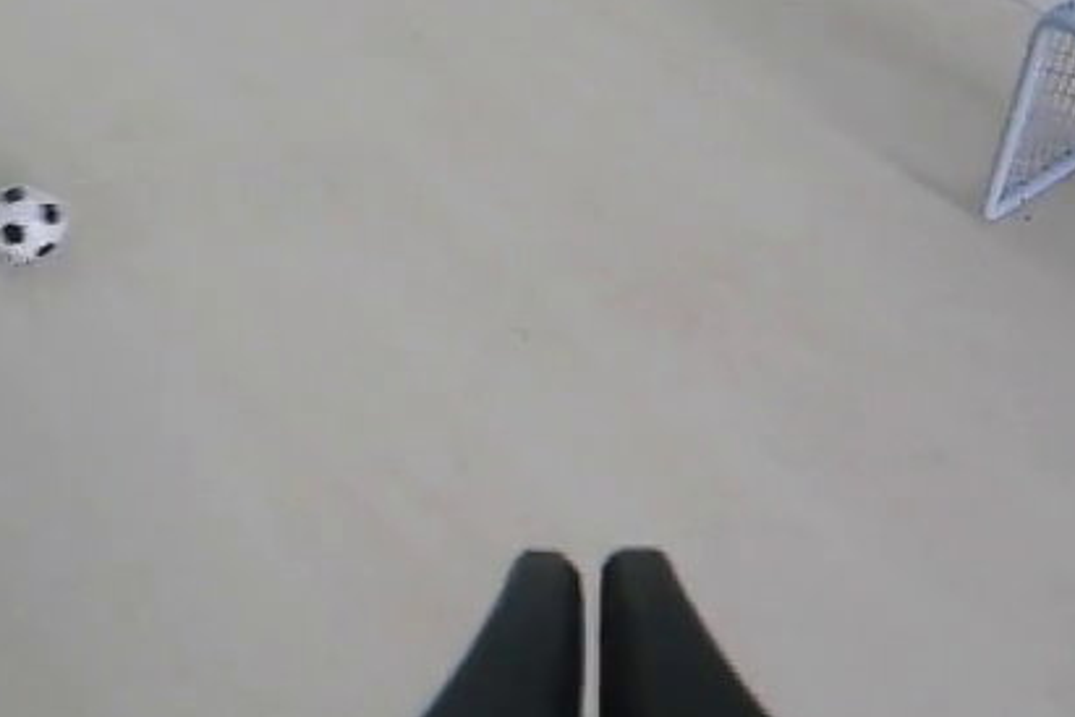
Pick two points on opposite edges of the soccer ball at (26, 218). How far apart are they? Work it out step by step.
Real size ≈ 3.4 cm
Edge pixels: (6, 260), (40, 192)
Size in pixels = sqrt((40 - 6)^2 + (260 - 192)^2) = 76 px
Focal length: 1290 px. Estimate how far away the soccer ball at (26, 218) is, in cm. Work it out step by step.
Depth = focal length * real size / size in pixels = 1290 * 3.4 / 76 = 57.7 cm
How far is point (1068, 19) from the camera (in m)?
0.543
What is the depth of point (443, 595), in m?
0.480
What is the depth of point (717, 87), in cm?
70.3
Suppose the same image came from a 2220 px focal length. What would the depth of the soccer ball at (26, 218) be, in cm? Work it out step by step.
Depth = focal length * real size / size in pixels = 2220 * 3.4 / 76 = 99.3 cm
